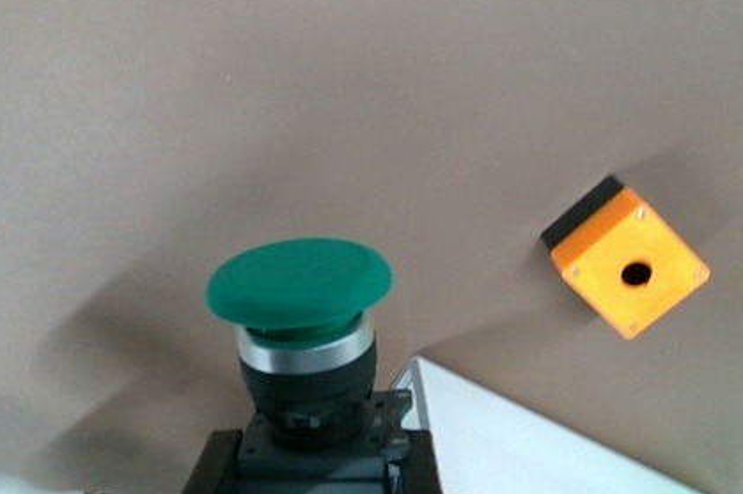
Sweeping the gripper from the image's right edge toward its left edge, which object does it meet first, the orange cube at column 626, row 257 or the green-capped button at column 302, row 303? The orange cube
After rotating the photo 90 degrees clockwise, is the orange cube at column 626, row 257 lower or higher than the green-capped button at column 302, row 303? Lower
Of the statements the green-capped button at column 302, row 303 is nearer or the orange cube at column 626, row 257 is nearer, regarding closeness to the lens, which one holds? The green-capped button is nearer
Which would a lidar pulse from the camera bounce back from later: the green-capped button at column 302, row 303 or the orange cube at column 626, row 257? The orange cube
